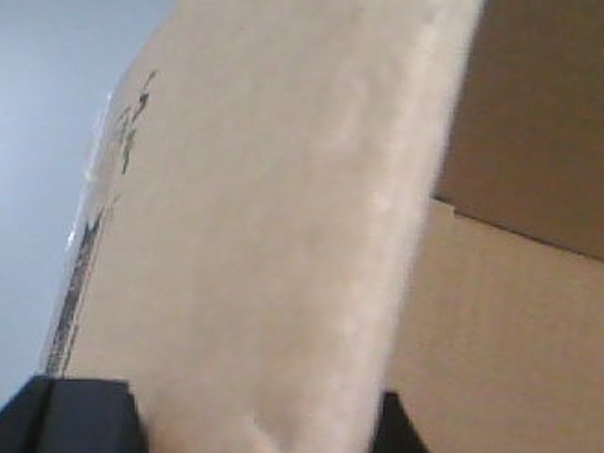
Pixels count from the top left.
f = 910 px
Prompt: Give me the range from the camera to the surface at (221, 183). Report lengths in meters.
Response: 0.118

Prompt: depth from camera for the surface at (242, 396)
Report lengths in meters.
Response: 0.088

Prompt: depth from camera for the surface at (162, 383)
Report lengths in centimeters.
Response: 11.0

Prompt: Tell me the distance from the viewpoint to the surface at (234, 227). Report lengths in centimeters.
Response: 10.8

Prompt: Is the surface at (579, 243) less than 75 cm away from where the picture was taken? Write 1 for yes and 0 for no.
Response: 1

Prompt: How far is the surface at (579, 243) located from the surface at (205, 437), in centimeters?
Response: 30.3

